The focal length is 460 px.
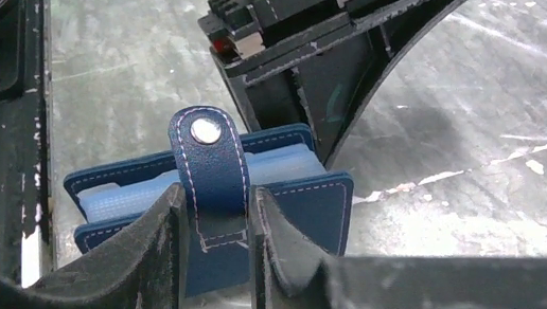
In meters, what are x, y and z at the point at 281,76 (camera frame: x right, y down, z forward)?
(0.003, -0.031, 0.182)

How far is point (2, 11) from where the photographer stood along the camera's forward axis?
319 mm

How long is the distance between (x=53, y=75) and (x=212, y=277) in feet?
0.62

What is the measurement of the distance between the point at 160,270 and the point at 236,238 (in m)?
0.06

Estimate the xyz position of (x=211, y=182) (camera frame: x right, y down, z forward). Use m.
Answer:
(-0.019, 0.008, 0.138)

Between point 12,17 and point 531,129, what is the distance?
35.1 cm

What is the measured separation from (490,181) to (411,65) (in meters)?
0.09

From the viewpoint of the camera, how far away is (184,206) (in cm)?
13.4

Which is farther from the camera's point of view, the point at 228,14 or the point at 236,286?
the point at 236,286

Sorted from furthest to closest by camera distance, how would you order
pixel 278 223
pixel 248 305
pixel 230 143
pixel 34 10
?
pixel 34 10 > pixel 248 305 > pixel 230 143 > pixel 278 223

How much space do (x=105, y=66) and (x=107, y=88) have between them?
0.069 ft

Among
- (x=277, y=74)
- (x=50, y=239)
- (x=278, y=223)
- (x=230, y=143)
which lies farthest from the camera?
(x=50, y=239)

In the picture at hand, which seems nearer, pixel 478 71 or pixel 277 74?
pixel 277 74

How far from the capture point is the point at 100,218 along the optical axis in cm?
16.0

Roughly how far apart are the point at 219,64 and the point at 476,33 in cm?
20.1

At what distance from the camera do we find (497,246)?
0.23 meters

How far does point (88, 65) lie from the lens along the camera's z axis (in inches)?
12.05

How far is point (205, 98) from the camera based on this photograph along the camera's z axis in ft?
0.94

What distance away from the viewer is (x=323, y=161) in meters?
0.21

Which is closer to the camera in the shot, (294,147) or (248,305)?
(294,147)

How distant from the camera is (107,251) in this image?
90 millimetres

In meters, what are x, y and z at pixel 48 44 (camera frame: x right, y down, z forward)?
(-0.164, -0.080, 0.320)

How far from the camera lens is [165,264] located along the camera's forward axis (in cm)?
10.3
